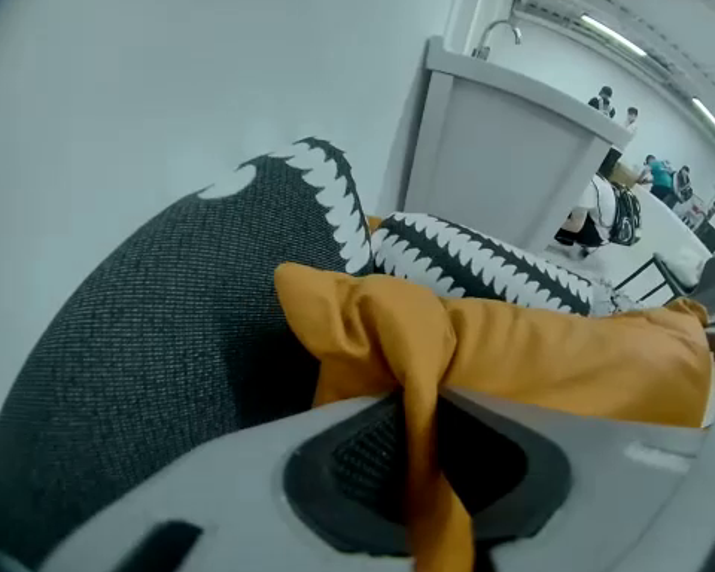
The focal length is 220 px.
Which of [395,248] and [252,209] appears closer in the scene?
[252,209]

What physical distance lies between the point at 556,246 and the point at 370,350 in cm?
169.8

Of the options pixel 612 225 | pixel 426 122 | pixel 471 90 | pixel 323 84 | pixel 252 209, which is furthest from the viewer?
pixel 612 225

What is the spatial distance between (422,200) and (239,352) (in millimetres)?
620

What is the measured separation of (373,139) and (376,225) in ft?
0.600

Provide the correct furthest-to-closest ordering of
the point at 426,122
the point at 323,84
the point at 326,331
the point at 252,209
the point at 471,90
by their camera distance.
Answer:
the point at 426,122, the point at 471,90, the point at 323,84, the point at 252,209, the point at 326,331

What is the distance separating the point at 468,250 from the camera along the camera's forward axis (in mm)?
237

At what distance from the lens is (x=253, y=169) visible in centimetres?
14.6

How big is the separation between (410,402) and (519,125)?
0.598 m

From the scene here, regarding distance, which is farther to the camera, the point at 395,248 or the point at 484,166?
the point at 484,166

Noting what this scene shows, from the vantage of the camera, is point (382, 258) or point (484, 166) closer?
point (382, 258)

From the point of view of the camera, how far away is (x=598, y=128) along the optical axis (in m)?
0.245

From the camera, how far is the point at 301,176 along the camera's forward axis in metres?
0.166

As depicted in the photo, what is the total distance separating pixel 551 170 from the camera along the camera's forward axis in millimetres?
380

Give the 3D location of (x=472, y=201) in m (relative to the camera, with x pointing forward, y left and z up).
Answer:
(0.554, -0.317, 0.242)

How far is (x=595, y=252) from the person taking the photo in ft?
3.797

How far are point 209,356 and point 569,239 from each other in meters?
1.776

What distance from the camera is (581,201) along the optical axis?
0.856 meters

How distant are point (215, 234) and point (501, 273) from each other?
0.860 ft

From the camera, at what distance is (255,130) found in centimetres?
16.1

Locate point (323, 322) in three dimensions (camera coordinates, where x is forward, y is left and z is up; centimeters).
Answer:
(11.2, 1.7, -1.8)

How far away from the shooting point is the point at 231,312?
4.88 inches

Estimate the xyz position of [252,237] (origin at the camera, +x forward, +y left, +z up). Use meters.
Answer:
(0.136, 0.065, 0.029)
